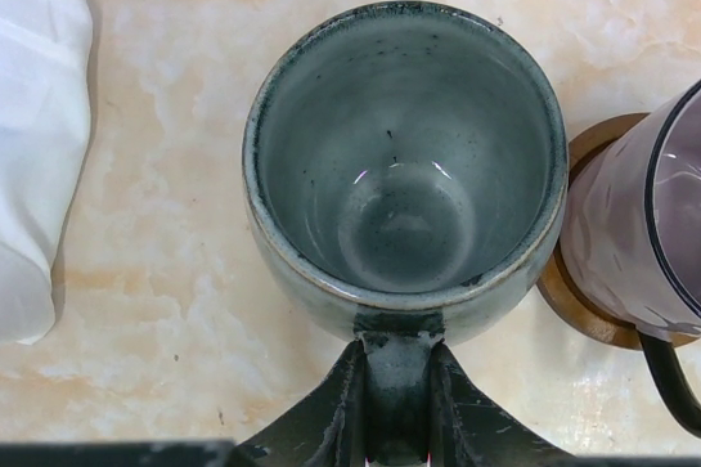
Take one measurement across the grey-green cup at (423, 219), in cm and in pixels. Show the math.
Physical size ~ 8.2 cm
Edges: (285, 290), (565, 147)
Size in pixels = sqrt((565 - 285)**2 + (290 - 147)**2) = 314 px
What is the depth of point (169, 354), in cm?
23.0
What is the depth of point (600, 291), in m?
0.20
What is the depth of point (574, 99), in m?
0.24
